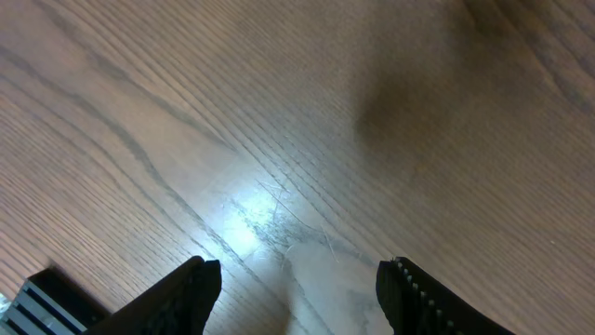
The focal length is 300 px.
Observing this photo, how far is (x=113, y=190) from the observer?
268 mm

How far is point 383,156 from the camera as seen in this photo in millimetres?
233

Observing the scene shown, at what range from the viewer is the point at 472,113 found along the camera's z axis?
0.221 m

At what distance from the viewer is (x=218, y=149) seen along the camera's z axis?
25.0 cm

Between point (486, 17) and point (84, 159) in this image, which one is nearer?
point (486, 17)

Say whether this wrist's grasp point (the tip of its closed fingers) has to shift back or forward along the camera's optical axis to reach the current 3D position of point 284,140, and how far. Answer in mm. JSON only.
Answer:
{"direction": "forward", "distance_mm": 147}

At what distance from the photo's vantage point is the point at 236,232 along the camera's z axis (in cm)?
25.7

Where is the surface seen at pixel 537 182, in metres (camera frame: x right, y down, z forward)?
(0.175, 0.011, 0.220)

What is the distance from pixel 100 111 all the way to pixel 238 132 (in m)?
0.126

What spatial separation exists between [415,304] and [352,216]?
0.528ft

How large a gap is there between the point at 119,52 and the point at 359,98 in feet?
0.668

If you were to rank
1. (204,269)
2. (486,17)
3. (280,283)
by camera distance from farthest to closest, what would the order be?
(280,283)
(486,17)
(204,269)

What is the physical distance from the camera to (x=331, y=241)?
0.809 feet

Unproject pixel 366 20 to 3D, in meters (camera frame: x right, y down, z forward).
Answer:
(0.050, -0.109, 0.224)

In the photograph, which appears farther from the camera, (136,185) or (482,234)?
(136,185)

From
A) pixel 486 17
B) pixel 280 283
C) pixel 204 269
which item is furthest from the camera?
pixel 280 283

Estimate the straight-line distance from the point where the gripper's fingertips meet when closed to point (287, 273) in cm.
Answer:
16.9

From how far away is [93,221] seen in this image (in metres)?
0.275

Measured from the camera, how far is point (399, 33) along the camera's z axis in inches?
8.73

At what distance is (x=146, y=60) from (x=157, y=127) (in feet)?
0.184

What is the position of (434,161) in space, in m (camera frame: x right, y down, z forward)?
(0.102, -0.005, 0.229)

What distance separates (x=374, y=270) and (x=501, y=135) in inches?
5.53

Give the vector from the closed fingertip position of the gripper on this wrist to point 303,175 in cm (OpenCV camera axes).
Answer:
(0.4, -2.8, 14.8)

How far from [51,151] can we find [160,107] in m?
0.116

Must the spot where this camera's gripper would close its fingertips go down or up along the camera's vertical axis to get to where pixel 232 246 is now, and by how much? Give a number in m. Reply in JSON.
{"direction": "down", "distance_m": 0.033}

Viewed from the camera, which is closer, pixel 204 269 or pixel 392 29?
pixel 204 269

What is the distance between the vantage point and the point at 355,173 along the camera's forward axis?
0.780 ft
